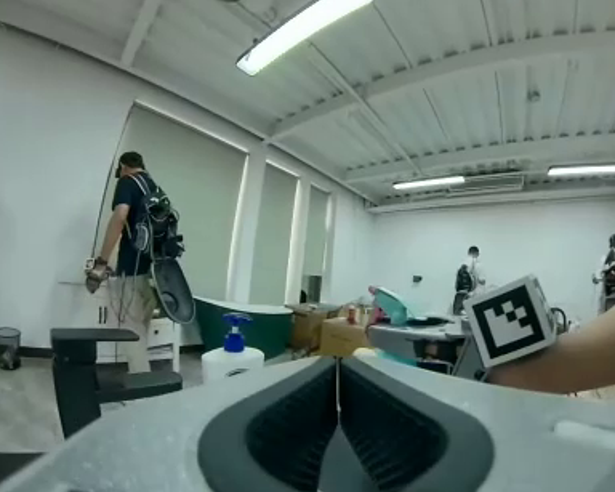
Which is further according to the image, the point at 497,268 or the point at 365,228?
the point at 365,228

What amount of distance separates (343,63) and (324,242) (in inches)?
125.22

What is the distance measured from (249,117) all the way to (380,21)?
2.005 meters

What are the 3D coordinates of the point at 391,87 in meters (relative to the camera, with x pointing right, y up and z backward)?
(0.780, 1.539, -1.975)

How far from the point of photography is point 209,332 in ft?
7.942

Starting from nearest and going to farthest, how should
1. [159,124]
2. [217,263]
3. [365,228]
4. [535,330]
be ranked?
[535,330]
[159,124]
[217,263]
[365,228]

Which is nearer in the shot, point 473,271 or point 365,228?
point 473,271

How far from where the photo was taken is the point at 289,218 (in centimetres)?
394.3

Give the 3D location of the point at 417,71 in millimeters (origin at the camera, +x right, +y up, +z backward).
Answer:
(982, 1635, -1793)

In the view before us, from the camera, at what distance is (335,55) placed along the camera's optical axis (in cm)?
188.1

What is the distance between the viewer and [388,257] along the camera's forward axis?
4.875 m

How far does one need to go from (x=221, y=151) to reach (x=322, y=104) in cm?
145.8

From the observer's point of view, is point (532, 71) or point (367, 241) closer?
point (532, 71)

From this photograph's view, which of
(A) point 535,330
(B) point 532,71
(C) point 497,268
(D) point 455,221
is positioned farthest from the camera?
(D) point 455,221

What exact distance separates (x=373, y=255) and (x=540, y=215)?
337.3 centimetres

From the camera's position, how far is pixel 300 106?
2742 mm

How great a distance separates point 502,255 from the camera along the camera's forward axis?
3.479 metres

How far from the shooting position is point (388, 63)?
6.076 feet

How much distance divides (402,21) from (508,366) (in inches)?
91.03

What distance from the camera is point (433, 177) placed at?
353.8 centimetres

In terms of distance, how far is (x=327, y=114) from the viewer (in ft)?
8.334

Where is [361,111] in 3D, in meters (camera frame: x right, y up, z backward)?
(0.630, 1.659, -2.669)

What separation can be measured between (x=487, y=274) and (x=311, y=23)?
4.470 meters
